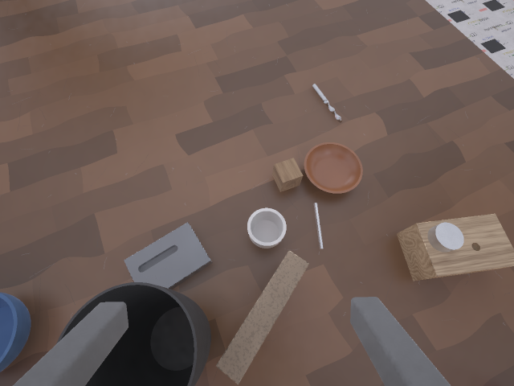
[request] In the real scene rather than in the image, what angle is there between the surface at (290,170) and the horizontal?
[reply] 0 degrees
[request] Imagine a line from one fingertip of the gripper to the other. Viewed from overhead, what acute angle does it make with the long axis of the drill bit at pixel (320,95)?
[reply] 65 degrees
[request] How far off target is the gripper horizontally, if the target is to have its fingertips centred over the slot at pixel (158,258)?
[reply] 12 cm
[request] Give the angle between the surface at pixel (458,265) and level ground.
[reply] 0 degrees
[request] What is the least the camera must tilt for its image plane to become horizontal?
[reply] 24 degrees
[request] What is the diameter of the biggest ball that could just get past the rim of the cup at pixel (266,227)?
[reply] 4 cm
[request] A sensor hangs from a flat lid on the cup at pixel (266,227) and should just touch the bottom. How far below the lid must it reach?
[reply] 3 cm
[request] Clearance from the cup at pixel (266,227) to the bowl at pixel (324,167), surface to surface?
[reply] 7 cm
